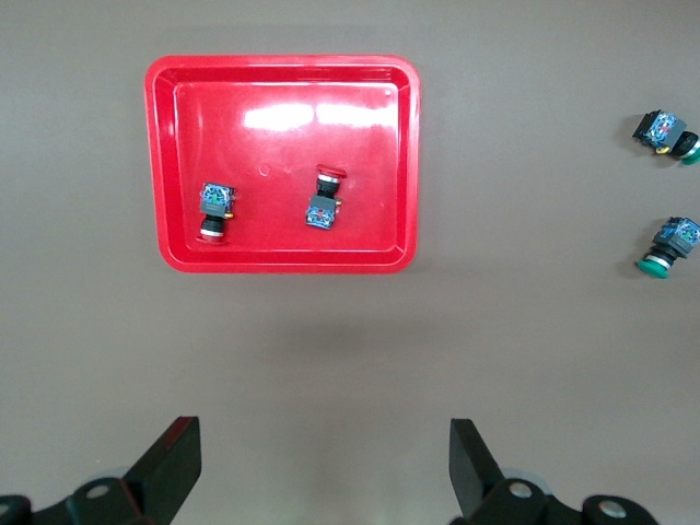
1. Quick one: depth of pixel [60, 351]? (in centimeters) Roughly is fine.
61 centimetres.
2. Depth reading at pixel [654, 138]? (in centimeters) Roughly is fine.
51 centimetres.
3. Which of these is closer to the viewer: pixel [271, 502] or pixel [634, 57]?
Pixel [634, 57].
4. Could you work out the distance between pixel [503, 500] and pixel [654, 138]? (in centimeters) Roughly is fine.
57 centimetres.
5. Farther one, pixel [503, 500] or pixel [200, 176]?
Pixel [200, 176].
